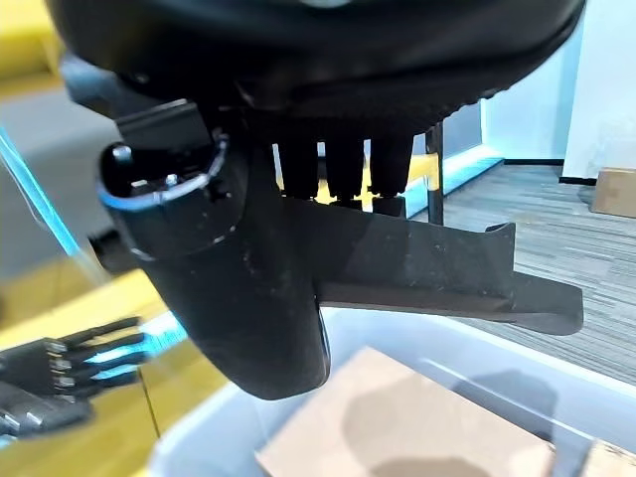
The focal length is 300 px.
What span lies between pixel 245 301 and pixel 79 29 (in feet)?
0.173

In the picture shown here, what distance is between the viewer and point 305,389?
0.089 meters

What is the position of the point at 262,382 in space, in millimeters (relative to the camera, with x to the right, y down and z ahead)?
(-15, 37, 82)

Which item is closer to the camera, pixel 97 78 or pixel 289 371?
pixel 97 78

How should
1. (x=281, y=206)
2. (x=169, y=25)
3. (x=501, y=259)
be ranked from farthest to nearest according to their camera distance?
(x=501, y=259)
(x=281, y=206)
(x=169, y=25)

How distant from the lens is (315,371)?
0.285 ft

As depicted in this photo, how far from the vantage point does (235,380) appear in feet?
0.272

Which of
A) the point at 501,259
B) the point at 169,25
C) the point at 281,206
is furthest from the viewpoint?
the point at 501,259

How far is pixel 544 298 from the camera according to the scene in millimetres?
122

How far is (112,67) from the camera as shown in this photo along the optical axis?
4.7 centimetres

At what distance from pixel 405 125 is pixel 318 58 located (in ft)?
0.100

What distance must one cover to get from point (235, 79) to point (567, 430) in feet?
1.560

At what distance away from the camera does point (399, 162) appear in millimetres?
107

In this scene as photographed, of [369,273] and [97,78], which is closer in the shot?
[97,78]

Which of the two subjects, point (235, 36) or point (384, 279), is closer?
point (235, 36)

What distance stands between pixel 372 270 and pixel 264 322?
0.110ft

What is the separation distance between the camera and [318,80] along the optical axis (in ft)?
0.166

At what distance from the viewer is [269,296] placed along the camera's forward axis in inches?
2.67

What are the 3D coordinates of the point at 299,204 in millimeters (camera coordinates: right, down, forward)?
(-5, -11, 79)

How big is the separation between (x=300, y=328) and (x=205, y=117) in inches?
2.02

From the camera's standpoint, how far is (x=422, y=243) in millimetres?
96

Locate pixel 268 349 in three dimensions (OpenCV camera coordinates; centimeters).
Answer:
(-1.2, 2.6, 7.5)

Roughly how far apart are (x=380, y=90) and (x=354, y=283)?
0.048m
